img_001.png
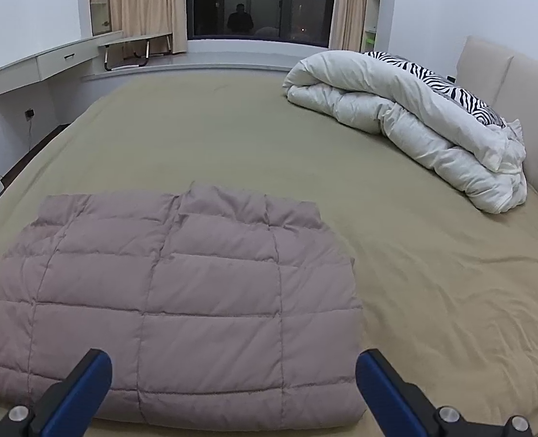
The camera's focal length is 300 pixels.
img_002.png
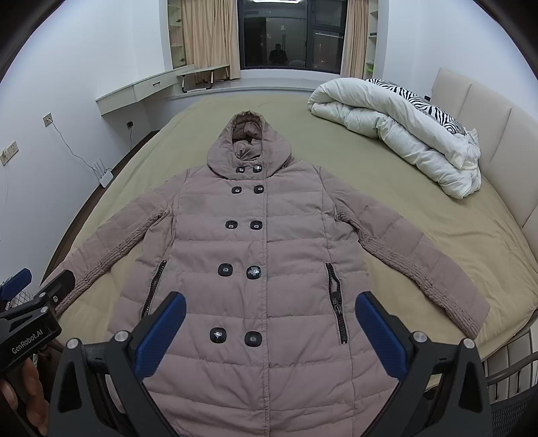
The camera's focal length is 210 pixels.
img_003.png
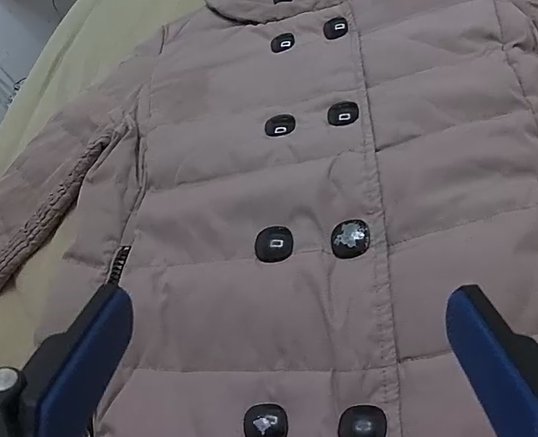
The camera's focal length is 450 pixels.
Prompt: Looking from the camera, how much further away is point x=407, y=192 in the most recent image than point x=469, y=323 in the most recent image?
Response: 15.3 centimetres farther.

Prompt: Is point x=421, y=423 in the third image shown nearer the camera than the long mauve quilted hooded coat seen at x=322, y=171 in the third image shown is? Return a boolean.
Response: True

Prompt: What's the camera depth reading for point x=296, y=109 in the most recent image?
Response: The depth is 32.7 centimetres.

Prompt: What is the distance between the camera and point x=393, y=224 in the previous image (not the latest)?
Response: Approximately 38.2 centimetres.

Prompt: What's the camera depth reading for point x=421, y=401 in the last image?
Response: Around 19.1 centimetres.

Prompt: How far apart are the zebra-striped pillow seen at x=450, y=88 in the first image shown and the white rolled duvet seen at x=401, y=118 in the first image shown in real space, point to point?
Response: They're about 23.0 centimetres apart.

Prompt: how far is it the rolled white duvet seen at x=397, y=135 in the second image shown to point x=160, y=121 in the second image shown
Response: approx 243.3 centimetres

